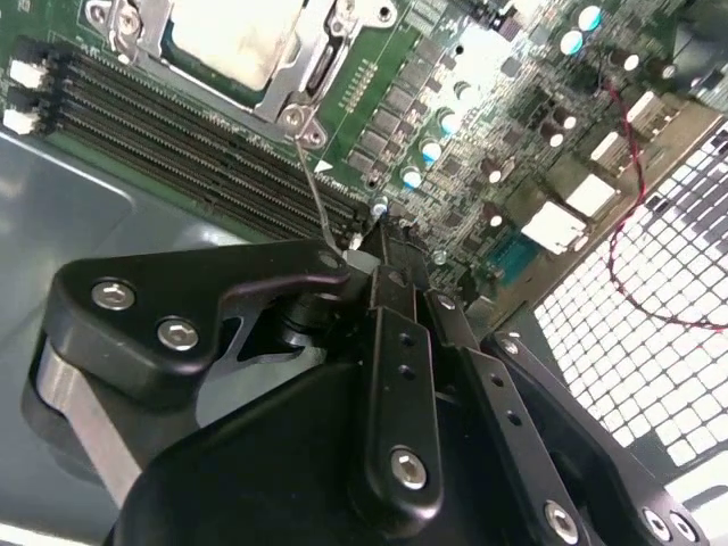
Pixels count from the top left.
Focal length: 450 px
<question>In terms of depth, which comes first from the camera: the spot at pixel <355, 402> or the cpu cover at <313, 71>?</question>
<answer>The spot at pixel <355, 402>.</answer>
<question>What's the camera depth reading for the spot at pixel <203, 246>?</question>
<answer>214 millimetres.</answer>
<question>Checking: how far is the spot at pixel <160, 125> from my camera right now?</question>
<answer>192 millimetres.</answer>
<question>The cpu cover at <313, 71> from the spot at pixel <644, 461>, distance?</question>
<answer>174 millimetres.</answer>
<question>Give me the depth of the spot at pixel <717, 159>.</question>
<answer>151 millimetres.</answer>
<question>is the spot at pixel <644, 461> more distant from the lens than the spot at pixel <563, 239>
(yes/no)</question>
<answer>No.</answer>
